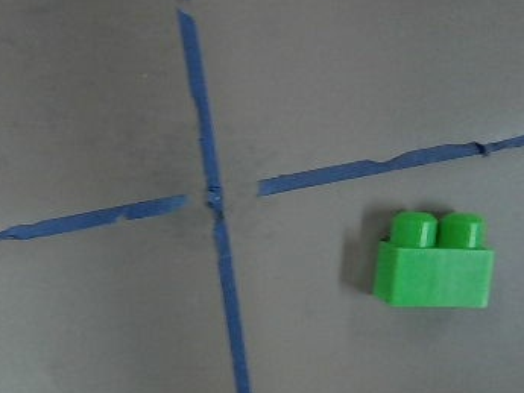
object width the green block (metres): 0.067
